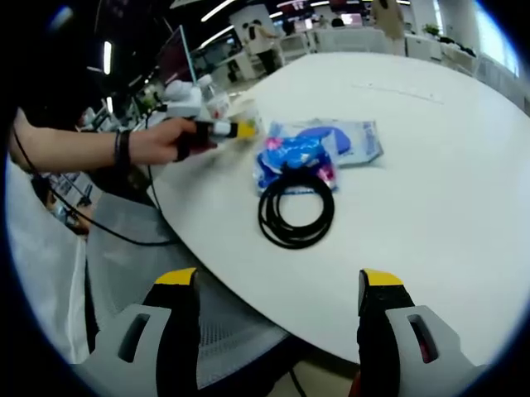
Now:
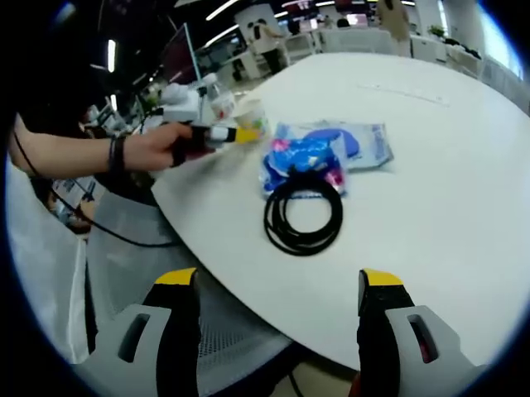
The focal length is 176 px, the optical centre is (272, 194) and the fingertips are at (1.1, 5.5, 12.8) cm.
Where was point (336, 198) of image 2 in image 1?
[327, 193]
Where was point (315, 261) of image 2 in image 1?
[308, 255]
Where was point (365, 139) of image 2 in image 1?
[356, 136]
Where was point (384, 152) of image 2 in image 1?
[374, 148]
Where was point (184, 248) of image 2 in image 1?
[182, 246]
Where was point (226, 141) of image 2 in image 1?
[228, 136]
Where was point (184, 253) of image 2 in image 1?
[182, 251]
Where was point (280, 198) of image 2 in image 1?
[273, 195]
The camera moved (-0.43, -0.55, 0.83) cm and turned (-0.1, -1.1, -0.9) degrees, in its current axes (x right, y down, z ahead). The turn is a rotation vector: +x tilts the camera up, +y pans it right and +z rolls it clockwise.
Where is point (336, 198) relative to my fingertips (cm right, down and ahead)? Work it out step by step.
Same point in image 1: (327, 193)
Lens distortion: small
Without the rotation = (327, 193) rotated by (0.1, 1.1, 0.9) degrees = (331, 194)
Disparity in x = 331 - 336 = -5 px, too small to triangulate
Estimated depth ~ 21.3 cm
Right of the camera ~ 8.1 cm
Down from the camera ~ 0.5 cm
Offset = (right, down, depth) - fingertips = (8.1, 0.5, 21.3) - (1.1, 5.5, 12.8) = (7.0, -5.0, 8.5) cm
Between the fingers? no
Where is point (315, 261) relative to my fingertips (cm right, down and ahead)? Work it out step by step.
Same point in image 1: (308, 255)
Lens distortion: small
Without the rotation = (308, 255) rotated by (0.1, 1.1, 0.9) degrees = (311, 255)
Disparity in y = 255 - 261 = -6 px, too small to triangulate
Estimated depth ~ 18.6 cm
Right of the camera ~ 4.9 cm
Down from the camera ~ 7.7 cm
Offset = (right, down, depth) - fingertips = (4.9, 7.7, 18.6) - (1.1, 5.5, 12.8) = (3.8, 2.2, 5.8) cm
Between the fingers? no
